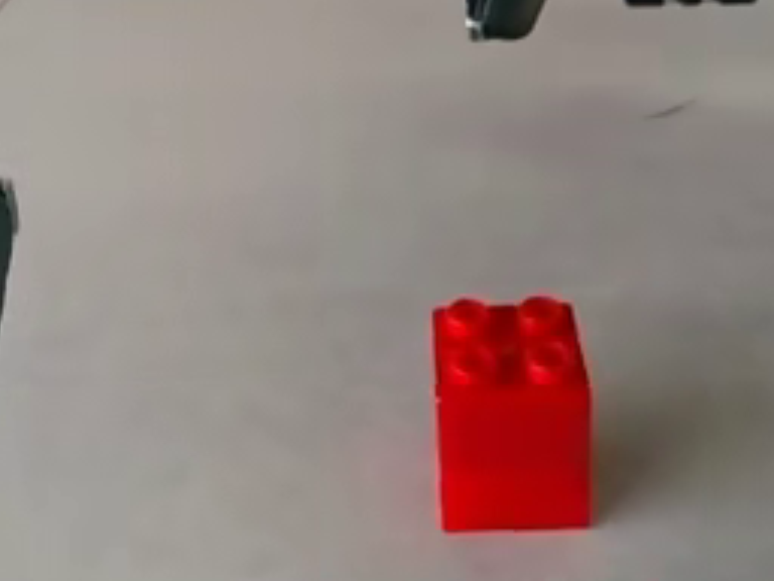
The true length of the red cube, not its pixel size, is 45 mm.
The red cube is roughly 31 mm across.
